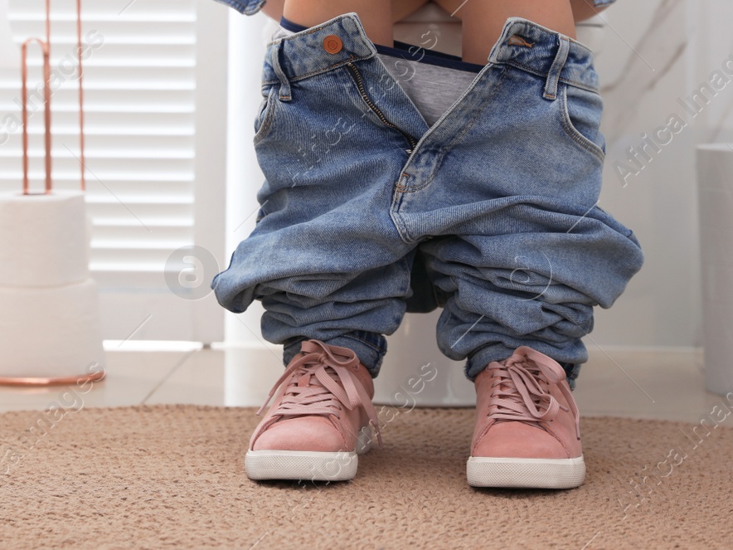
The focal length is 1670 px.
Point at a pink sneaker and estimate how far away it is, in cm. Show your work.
Position in the image: (526, 425)
Edge pixels: (521, 348), (528, 488)
Apparent span = sqrt((528 - 521)^2 + (488 - 348)^2) = 140 px
True span ≈ 12.2 cm
Distance = focal length * true span / apparent span = 1670 * 12.2 / 140 = 145.5 cm
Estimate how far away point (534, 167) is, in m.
1.478
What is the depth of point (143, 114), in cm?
222.1
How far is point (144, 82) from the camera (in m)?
2.225
